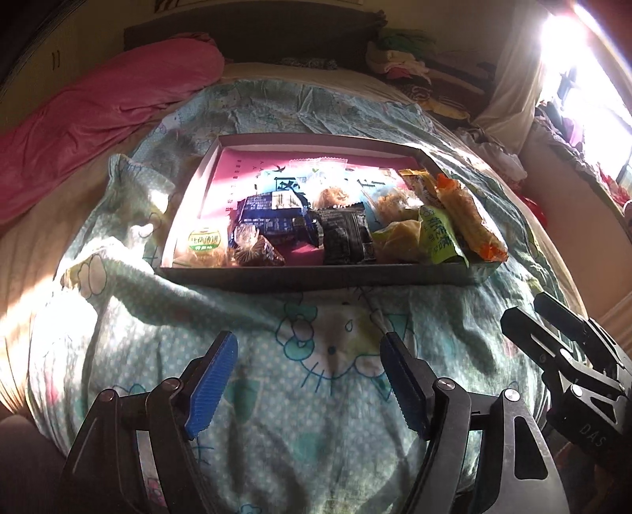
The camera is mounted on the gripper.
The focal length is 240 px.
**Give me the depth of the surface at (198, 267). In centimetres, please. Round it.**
about 17 centimeters

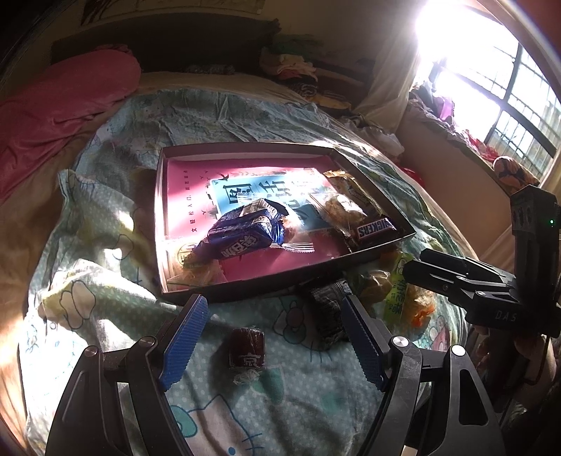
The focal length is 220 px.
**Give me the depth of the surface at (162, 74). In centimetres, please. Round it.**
about 101 centimeters

